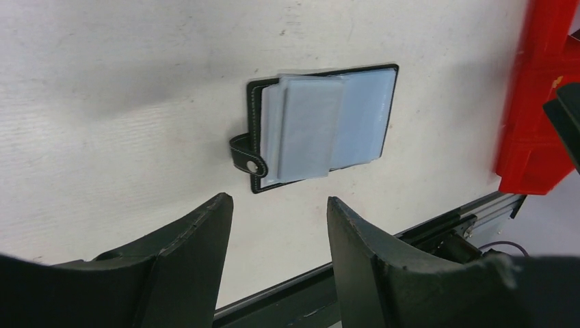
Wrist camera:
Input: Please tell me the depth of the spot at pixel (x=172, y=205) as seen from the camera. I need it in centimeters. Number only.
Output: 24.1
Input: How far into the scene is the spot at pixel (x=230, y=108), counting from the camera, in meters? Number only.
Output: 0.227
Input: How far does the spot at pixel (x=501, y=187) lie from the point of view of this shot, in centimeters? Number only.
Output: 52.3
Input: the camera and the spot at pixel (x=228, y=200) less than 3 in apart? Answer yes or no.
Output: No
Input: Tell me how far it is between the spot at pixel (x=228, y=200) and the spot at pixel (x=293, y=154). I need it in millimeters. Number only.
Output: 133
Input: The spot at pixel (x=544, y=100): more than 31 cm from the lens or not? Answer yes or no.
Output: Yes
